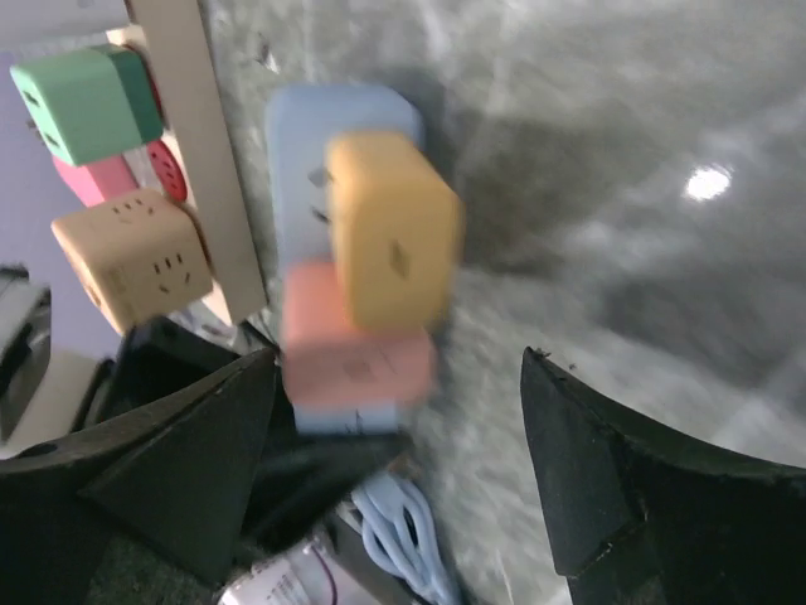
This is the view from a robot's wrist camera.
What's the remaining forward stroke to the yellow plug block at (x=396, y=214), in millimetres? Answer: approx. 5 millimetres
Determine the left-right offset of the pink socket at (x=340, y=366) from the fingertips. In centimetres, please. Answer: left by 1.4 centimetres
